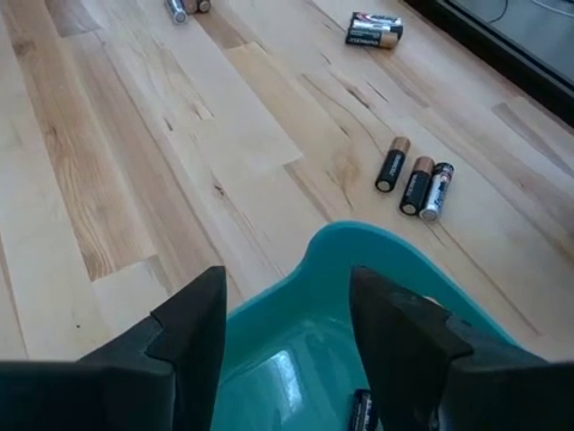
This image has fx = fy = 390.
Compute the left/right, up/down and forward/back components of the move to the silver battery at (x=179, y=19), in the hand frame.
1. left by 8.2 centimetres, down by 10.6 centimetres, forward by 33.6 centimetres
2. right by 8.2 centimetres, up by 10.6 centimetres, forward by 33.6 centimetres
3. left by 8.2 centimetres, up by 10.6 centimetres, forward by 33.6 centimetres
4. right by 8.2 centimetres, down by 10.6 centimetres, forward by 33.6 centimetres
3
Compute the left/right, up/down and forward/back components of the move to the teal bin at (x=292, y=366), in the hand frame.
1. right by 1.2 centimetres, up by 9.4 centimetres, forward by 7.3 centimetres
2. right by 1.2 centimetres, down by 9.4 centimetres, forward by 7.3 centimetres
2
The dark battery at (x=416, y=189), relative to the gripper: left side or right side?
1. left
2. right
2
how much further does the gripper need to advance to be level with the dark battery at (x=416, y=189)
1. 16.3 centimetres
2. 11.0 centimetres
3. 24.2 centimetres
1
